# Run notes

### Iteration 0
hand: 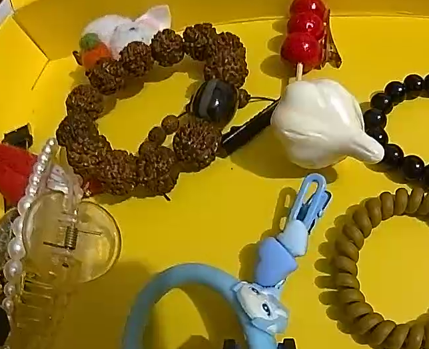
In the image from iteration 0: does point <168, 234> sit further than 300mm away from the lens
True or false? false

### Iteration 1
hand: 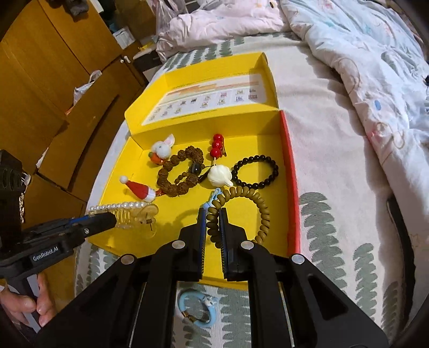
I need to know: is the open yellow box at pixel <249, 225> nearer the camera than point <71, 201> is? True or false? true
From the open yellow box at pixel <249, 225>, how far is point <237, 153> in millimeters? approximately 128mm
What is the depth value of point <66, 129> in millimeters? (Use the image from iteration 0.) approximately 189mm
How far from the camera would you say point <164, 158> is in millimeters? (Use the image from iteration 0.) approximately 171mm
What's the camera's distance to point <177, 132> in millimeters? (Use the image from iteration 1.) approximately 326mm
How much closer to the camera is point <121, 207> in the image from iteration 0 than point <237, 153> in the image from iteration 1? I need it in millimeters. 100mm
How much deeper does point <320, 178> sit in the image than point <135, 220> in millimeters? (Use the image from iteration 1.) approximately 50mm
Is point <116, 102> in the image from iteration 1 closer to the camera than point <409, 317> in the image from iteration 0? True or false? false
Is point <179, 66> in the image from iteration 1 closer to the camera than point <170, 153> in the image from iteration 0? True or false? false
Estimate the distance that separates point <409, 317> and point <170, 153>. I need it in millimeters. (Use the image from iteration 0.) approximately 112mm
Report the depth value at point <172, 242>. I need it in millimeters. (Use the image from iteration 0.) approximately 167mm
